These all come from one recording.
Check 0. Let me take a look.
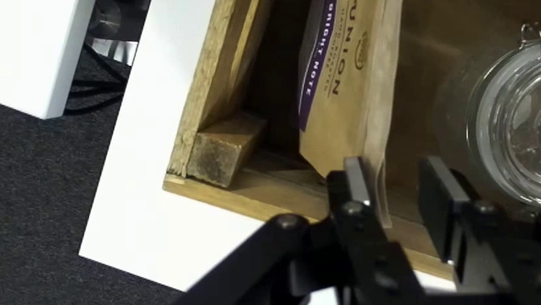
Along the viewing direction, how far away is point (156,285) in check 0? 1.251 m
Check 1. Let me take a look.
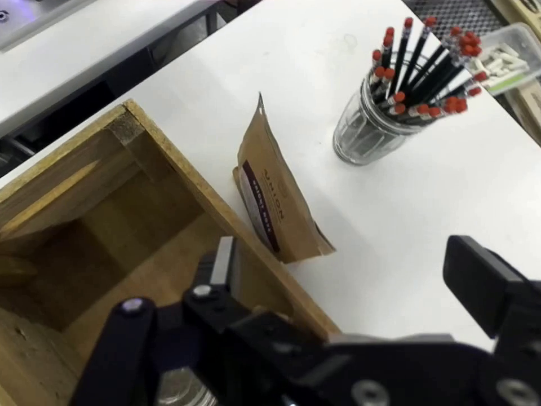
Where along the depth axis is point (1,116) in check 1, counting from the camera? 0.435 m
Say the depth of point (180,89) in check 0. 0.360 m
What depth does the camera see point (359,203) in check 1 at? 0.478 m
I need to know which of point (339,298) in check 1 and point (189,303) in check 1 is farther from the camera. Point (339,298) in check 1
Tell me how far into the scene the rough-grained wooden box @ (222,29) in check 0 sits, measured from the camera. 0.209 m
